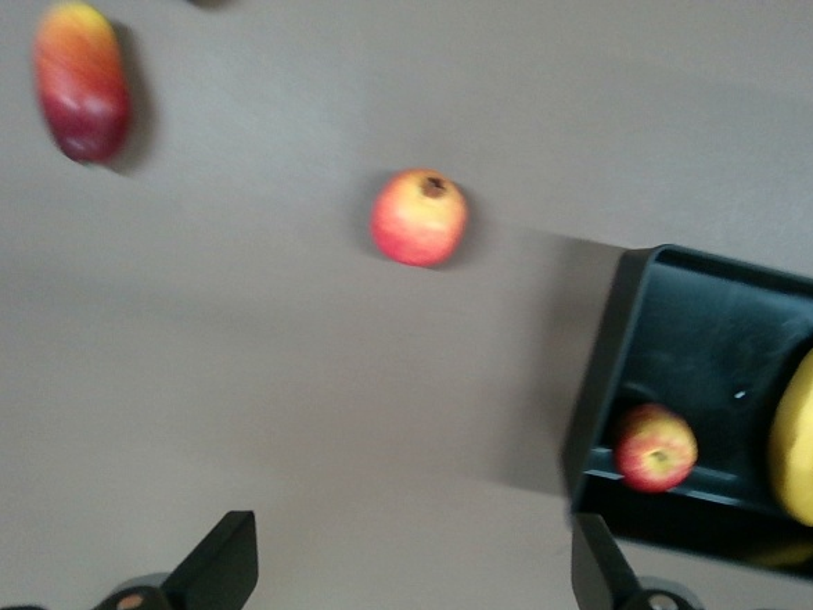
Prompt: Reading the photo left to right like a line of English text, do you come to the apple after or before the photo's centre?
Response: after

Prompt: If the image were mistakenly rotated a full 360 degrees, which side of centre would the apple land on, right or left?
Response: right

